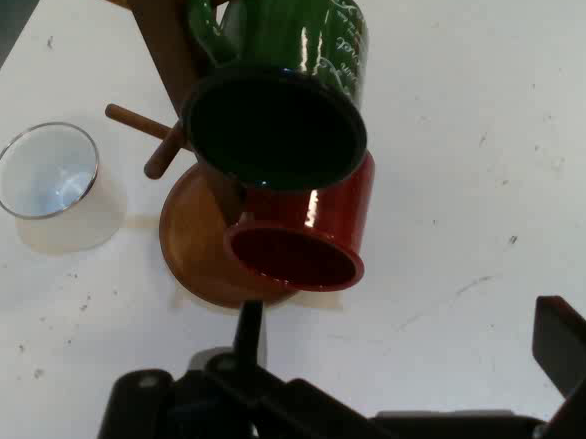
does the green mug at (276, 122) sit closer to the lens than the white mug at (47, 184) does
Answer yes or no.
Yes
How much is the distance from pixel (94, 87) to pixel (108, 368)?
288 mm
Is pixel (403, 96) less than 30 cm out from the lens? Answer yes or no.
No
